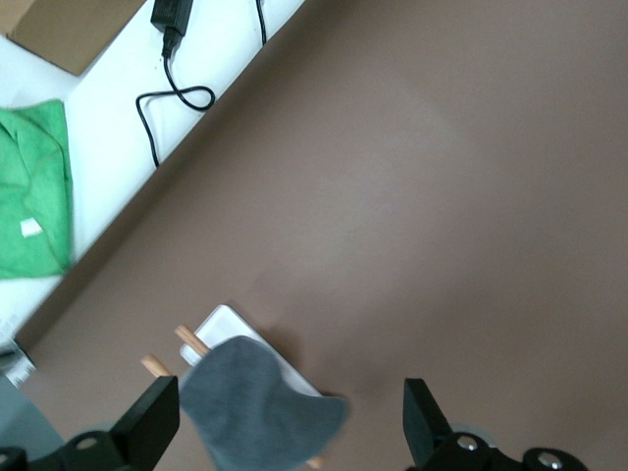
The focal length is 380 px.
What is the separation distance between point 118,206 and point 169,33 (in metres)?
0.275

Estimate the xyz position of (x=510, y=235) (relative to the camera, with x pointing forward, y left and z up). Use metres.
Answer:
(0.510, -0.261, 0.005)

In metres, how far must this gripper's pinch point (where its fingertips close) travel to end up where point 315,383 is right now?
0.413

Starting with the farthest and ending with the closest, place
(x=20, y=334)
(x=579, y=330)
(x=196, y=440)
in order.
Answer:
(x=20, y=334) → (x=196, y=440) → (x=579, y=330)

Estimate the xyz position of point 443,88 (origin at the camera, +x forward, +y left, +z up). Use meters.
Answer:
(0.524, -0.175, 0.209)

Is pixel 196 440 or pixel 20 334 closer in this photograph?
pixel 196 440

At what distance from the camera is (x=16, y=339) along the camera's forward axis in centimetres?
62.4

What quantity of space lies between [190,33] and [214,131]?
16.0cm

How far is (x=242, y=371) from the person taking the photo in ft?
1.486

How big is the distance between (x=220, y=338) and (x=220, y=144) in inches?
11.46

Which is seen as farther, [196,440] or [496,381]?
[196,440]

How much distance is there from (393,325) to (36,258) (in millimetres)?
578

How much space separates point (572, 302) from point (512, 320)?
79 mm

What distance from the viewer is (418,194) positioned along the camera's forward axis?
0.529m

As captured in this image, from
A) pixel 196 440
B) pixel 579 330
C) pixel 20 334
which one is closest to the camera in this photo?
pixel 579 330

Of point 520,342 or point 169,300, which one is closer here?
point 520,342

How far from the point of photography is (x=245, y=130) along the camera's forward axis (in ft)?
1.861

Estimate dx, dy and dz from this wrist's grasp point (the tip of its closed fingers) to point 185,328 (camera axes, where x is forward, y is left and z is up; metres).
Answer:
(0.311, 0.154, -0.049)

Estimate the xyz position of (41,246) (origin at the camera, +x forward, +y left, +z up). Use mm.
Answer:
(613, 448, -11)

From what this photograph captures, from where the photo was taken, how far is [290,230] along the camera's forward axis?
21.90 inches

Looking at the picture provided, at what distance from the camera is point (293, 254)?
0.556m

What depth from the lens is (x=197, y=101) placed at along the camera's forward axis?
58.1cm

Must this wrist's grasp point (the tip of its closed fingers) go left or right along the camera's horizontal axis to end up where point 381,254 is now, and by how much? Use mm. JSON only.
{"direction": "right", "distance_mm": 101}

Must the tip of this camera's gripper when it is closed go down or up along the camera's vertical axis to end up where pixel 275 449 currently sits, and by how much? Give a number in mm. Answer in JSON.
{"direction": "down", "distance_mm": 178}

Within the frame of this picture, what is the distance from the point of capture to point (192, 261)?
579 millimetres

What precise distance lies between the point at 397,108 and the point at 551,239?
27.3 centimetres

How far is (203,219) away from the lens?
0.577m
